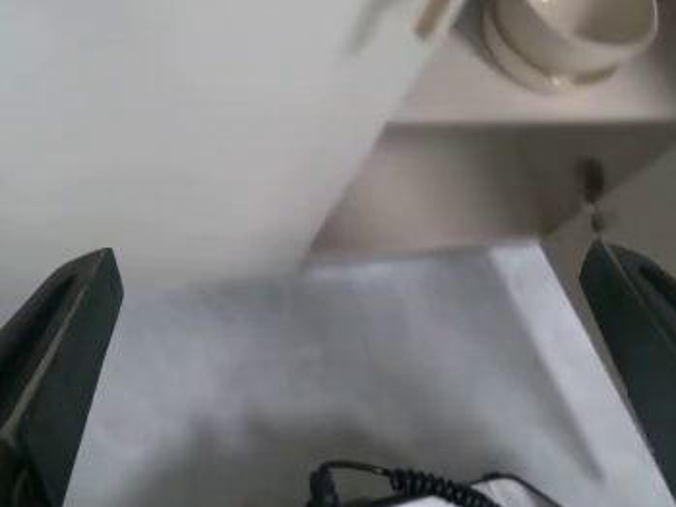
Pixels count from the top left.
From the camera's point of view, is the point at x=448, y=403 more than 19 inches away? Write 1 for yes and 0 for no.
1
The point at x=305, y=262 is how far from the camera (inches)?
29.9 inches
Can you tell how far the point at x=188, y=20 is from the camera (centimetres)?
34.5 centimetres
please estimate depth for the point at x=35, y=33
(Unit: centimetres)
32.5 centimetres
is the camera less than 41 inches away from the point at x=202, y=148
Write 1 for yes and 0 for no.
1
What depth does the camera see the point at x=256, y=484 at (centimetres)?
76.5 centimetres
